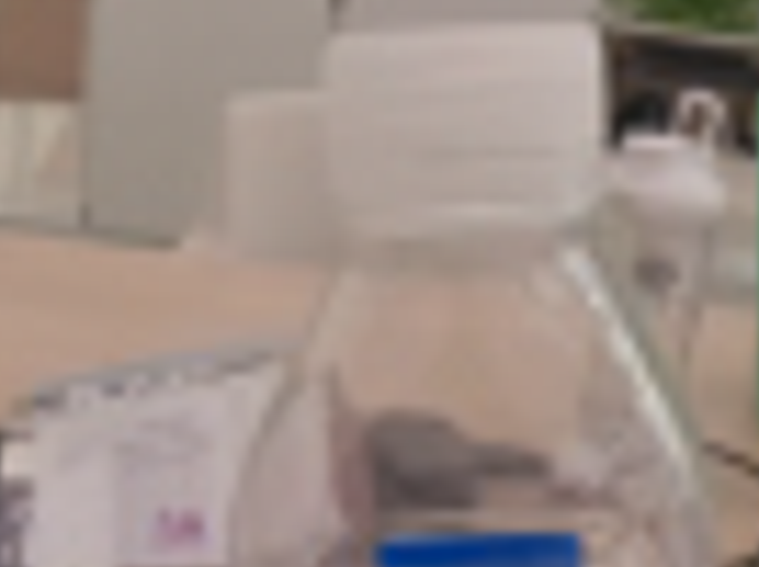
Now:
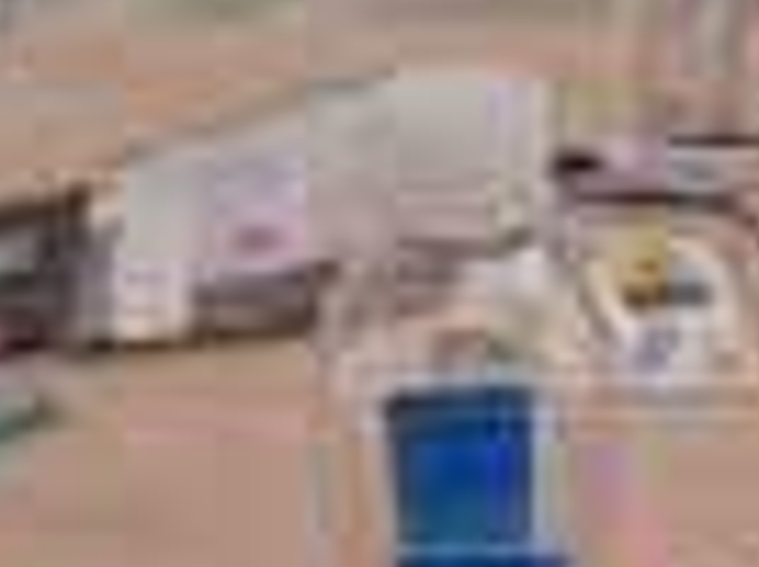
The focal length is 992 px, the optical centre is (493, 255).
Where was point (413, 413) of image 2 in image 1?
moved
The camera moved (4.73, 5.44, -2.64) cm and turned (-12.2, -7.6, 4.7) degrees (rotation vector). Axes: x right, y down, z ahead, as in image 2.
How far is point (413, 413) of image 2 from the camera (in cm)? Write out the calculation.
In image 1: it moved, so can't triangulate
Estimated depth ≈ 14.9 cm
